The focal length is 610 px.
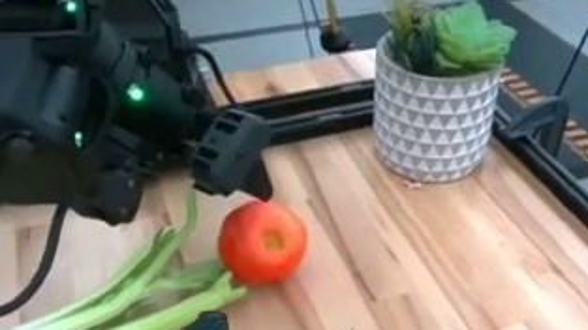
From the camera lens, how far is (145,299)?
0.52 meters

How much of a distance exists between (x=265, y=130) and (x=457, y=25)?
0.919ft

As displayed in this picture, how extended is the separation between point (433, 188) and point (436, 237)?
3.06 inches

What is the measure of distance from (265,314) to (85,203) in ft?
0.62

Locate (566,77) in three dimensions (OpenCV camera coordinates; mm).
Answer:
(1109, -360, 2402)

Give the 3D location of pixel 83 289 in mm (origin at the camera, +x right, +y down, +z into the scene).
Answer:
(-179, 110, 551)

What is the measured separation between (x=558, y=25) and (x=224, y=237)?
2853mm

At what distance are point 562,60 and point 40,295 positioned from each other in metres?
2.57

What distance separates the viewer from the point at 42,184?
36.3cm

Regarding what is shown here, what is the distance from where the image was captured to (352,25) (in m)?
2.94

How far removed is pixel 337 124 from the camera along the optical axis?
0.73 metres

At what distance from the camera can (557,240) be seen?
22.57 inches

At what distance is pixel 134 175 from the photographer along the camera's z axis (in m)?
0.41

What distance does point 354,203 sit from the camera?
0.63 metres

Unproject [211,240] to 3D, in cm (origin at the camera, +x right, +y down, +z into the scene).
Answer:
(-7.6, 7.3, 59.4)

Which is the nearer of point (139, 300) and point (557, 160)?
point (139, 300)

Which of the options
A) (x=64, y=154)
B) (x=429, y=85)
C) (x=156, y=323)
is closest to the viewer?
(x=64, y=154)

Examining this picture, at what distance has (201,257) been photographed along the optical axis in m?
0.58

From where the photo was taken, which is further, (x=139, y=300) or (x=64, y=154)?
(x=139, y=300)

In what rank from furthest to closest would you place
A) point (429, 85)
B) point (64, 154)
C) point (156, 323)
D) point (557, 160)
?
point (557, 160), point (429, 85), point (156, 323), point (64, 154)

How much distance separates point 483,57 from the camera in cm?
58.3

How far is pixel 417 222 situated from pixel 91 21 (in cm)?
36.4

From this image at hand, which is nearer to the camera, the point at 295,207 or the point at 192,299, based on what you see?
the point at 192,299
